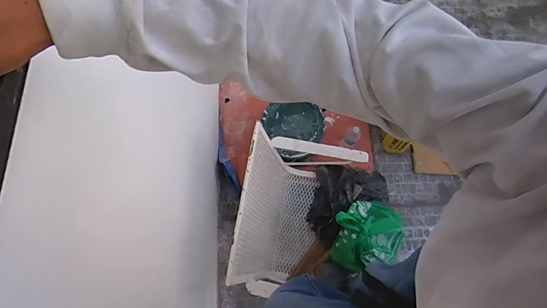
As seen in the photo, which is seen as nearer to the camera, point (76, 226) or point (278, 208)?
point (76, 226)

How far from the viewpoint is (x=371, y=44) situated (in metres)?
0.242

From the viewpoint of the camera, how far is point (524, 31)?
82.55 inches

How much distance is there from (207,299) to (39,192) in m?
0.876

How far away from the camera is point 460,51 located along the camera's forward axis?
21.1 cm

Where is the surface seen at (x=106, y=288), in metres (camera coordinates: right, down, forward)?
(-0.515, 0.414, 0.984)

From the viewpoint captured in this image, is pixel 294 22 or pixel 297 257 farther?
pixel 297 257

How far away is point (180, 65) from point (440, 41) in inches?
7.25

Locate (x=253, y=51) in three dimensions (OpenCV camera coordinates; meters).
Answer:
(-0.015, -0.078, 0.242)

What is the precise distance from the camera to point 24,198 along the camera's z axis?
2.798ft

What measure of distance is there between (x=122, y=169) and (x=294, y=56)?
3.431ft

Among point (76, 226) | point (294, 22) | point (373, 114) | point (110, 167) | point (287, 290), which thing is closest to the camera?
point (294, 22)

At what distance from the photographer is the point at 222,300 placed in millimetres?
1552

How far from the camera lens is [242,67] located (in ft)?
0.803

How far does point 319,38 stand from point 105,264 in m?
1.050

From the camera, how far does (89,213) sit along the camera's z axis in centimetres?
101.0

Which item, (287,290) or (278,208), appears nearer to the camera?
(287,290)

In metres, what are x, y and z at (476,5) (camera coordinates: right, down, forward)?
(1.387, -1.013, 2.179)

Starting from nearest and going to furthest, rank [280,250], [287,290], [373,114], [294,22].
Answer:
[294,22], [373,114], [287,290], [280,250]

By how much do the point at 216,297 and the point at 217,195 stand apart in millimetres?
496

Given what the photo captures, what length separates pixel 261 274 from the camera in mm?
1238

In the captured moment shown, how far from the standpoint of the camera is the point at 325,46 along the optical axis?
24.0 centimetres

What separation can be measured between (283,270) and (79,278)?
2.384 ft
